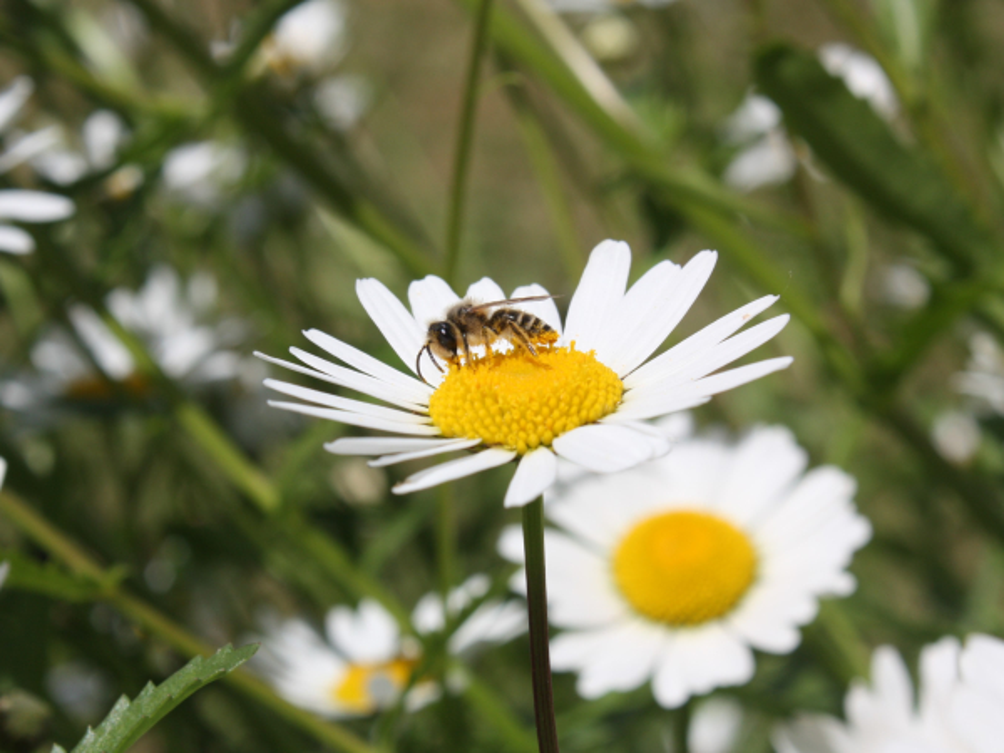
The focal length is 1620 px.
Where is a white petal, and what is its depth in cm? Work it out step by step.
Location: (693, 390)
Endpoints: (618, 412), (792, 360)
Apparent span = √((792 − 618)² + (412 − 360)²) = 182 px
True span ≈ 1.3 cm
Depth = focal length × true span / apparent span = 1620 × 1.3 / 182 = 11.6 cm
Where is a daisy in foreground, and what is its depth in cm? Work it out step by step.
Location: (527, 387)
Endpoints: (276, 407), (783, 322)
Apparent span = √((783 − 276)² + (407 − 322)²) = 514 px
True span ≈ 4.1 cm
Depth = focal length × true span / apparent span = 1620 × 4.1 / 514 = 12.9 cm
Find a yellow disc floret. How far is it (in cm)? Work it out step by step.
Location: (524, 397)
Endpoints: (429, 410), (623, 385)
Apparent span = √((623 − 429)² + (410 − 385)²) = 196 px
True span ≈ 1.6 cm
Depth = focal length × true span / apparent span = 1620 × 1.6 / 196 = 13.2 cm
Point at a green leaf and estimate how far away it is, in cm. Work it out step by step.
Location: (869, 153)
Endpoints: (760, 52), (984, 255)
Apparent span = √((984 − 760)² + (255 − 52)²) = 302 px
True span ≈ 3.2 cm
Depth = focal length × true span / apparent span = 1620 × 3.2 / 302 = 17.2 cm
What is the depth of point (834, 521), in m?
0.176
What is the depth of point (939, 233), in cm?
17.7
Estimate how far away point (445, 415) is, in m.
0.129
